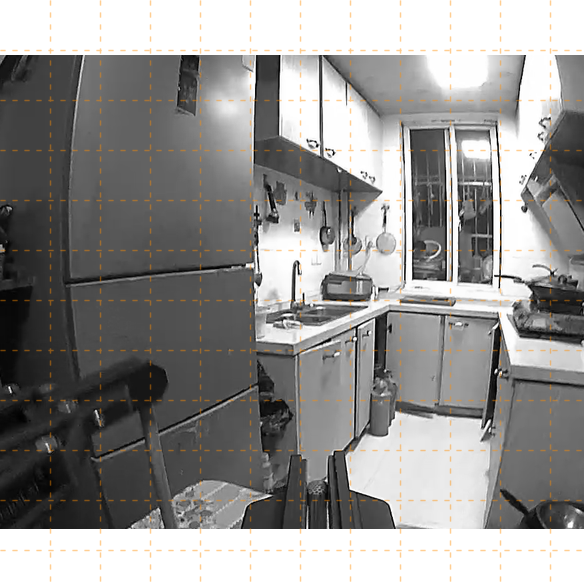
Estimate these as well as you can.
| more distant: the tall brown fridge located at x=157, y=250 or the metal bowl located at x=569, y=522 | metal bowl |
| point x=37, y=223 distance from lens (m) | 0.8 |
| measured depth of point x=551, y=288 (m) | 1.6 |
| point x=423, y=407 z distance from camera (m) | 2.8 |
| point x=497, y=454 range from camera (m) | 1.4 |
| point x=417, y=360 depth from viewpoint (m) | 2.7 |
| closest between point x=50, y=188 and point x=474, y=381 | point x=50, y=188 |
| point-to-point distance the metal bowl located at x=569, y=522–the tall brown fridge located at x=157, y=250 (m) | 1.5 |
